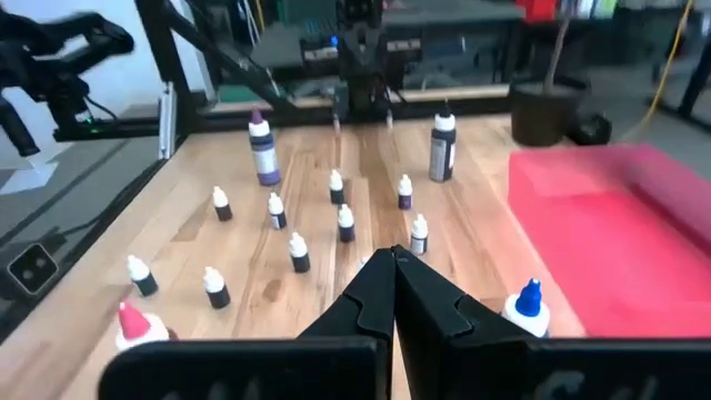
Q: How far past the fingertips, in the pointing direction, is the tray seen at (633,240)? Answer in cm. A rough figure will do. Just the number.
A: 27
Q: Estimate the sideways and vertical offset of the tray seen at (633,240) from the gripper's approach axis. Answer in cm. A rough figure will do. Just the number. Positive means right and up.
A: [+30, -13]
